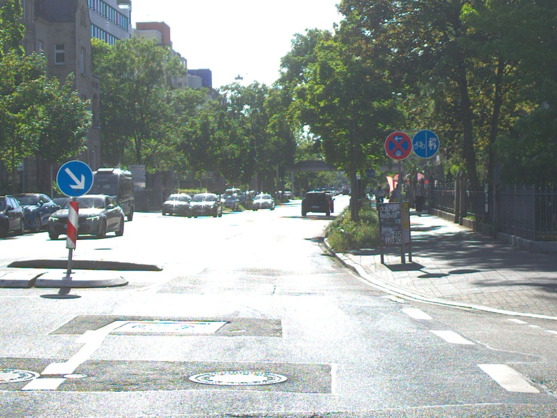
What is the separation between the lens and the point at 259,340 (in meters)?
13.3

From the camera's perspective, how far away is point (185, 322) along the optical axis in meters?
15.1

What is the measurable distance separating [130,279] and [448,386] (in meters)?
11.4

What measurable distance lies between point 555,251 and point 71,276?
451 inches

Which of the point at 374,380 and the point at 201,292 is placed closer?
the point at 374,380

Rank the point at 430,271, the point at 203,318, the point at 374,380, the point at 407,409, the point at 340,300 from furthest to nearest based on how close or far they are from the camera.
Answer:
the point at 430,271, the point at 340,300, the point at 203,318, the point at 374,380, the point at 407,409

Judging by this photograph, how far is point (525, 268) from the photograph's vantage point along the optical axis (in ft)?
77.2

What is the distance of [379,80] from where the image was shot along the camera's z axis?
1544 inches

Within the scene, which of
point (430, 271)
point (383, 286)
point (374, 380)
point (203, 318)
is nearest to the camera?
point (374, 380)

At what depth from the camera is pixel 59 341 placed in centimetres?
1288

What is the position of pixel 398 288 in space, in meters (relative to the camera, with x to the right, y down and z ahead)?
(1.98, 1.30, 21.65)

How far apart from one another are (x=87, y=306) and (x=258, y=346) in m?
4.67

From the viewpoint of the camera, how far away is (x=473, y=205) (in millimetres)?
47413

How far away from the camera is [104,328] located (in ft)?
47.2

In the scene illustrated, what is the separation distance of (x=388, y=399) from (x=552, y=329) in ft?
19.1

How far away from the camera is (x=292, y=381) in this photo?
10213mm

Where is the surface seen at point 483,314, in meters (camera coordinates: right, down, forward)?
(2.62, 1.33, 16.73)

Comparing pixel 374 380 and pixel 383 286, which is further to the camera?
pixel 383 286

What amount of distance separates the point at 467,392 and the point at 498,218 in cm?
2988

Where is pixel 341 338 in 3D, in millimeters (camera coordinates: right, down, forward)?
(649, 1325, 13578)

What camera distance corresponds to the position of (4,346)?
1272cm

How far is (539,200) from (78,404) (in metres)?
21.3

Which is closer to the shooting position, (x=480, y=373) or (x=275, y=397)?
(x=275, y=397)
